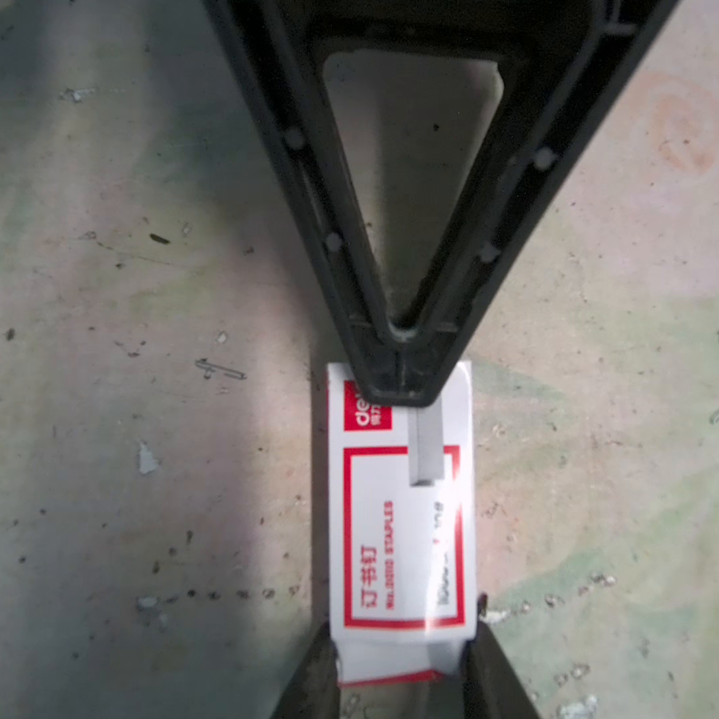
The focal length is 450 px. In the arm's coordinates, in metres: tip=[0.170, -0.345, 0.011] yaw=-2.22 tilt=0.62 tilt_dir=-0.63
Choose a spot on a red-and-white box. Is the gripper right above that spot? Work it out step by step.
Red-and-white box: at (401, 525)
Going straight down, the gripper lands at: (396, 642)
Offset right in the picture ≈ 0.001 m
Offset up in the picture ≈ 0.023 m
Picture right, in the arm's axes = (cos(yaw), sin(yaw)) = (cos(-2.22), sin(-2.22)) = (-0.605, -0.797)
Picture up, in the arm's axes = (-sin(yaw), cos(yaw)) = (0.797, -0.605)
Move = offset right × picture right + offset up × picture up = 0.001 × (-0.605, -0.797) + 0.023 × (0.797, -0.605) = (0.018, -0.015) m
Goal = tip + move = (0.170, -0.345) + (0.018, -0.015) = (0.188, -0.360) m
Distance to move = √(0.018² + (-0.015)²) = 0.023 m
Lined up (within 0.02 m)? 0.023 ≥ 0.02, so no
